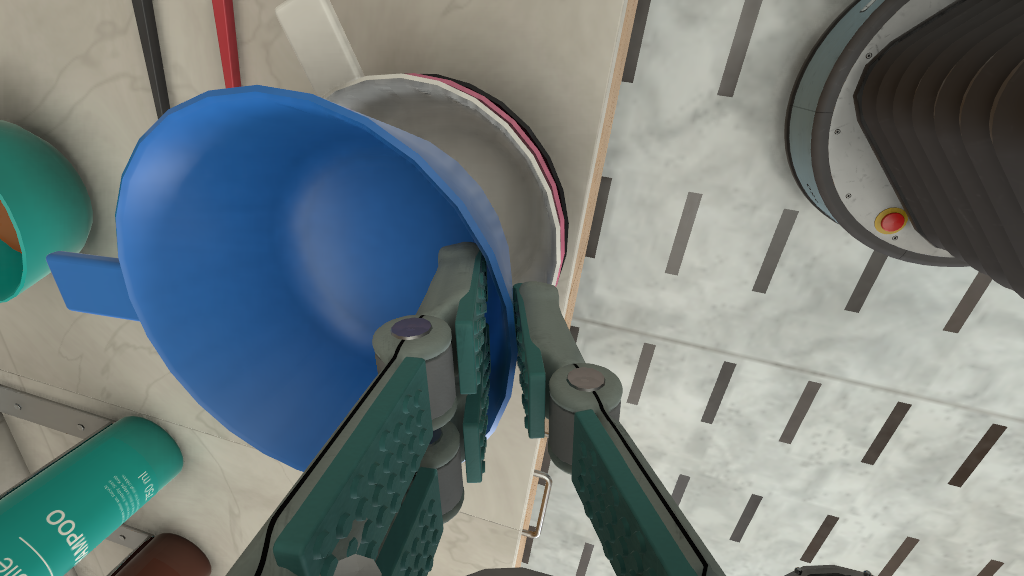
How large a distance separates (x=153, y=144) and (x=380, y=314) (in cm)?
10.3

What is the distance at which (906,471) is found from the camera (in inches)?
49.60

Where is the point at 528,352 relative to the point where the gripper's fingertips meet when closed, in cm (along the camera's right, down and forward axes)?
(0.7, 0.1, -2.4)

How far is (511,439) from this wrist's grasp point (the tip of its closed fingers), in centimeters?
23.9

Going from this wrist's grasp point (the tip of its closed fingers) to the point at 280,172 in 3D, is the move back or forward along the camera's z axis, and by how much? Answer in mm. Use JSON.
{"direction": "forward", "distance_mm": 45}

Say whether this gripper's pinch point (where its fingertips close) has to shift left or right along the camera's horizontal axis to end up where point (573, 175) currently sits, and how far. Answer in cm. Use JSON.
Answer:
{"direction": "right", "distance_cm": 3.7}

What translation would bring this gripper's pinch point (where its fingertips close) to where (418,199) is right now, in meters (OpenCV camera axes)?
(-0.033, -0.048, 0.050)

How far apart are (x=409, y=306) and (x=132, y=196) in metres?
0.100

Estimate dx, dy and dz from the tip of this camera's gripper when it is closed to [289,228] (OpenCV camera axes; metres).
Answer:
(-0.089, -0.038, 0.064)

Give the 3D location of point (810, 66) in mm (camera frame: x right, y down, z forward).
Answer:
(543, -403, 864)

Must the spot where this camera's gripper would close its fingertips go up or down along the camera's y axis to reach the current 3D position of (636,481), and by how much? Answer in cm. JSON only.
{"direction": "down", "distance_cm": 1.6}

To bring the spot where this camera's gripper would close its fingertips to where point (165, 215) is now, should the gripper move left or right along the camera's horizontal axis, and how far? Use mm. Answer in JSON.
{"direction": "left", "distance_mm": 109}

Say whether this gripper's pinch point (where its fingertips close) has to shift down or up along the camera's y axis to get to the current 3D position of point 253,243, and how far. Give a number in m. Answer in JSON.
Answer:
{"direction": "up", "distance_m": 0.031}

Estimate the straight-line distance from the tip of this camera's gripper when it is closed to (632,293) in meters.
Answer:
1.154

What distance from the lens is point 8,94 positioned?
33.2 centimetres

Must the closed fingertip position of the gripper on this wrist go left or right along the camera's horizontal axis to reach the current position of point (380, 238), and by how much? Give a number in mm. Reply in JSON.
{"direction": "left", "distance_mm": 51}

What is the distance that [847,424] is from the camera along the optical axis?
124.6cm

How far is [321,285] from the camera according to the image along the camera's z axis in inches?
8.25

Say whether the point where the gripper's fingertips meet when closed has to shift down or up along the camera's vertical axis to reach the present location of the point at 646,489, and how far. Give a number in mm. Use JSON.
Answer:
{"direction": "down", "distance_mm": 17}

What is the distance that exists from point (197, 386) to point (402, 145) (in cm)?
12.5
